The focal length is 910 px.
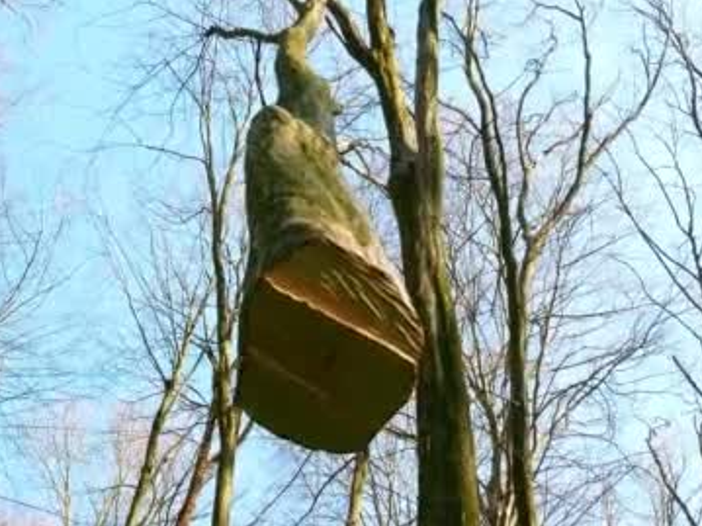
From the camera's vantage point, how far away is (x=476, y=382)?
623 cm

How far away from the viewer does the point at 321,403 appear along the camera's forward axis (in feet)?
6.84

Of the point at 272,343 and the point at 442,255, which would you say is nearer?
the point at 272,343

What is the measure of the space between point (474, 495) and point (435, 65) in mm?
1657

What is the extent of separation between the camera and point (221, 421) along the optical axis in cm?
662

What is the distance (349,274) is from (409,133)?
4.87ft

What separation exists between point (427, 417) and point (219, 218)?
5284 mm

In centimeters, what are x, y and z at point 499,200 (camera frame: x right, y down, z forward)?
(69, -29, 425)

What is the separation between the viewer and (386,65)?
3.57 metres

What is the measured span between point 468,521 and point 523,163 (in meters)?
3.97

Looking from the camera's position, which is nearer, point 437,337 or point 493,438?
point 437,337

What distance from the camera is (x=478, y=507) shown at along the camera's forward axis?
2381 mm

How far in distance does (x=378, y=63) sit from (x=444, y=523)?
6.27 ft

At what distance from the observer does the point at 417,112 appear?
10.6ft

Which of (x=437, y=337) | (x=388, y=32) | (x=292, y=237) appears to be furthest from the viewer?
(x=388, y=32)

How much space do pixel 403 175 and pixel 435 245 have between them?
29 cm

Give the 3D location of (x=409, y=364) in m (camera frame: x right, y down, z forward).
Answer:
(0.13, 0.22, 1.96)

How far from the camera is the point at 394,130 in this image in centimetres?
320

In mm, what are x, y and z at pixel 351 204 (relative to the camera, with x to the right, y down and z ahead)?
(0, -135, 2093)

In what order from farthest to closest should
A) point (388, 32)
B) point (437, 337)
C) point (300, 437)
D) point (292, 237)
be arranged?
1. point (388, 32)
2. point (437, 337)
3. point (300, 437)
4. point (292, 237)

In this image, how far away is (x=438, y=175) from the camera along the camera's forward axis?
3.03 m

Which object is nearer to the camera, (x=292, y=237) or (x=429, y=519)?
(x=292, y=237)

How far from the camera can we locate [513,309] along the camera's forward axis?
424cm
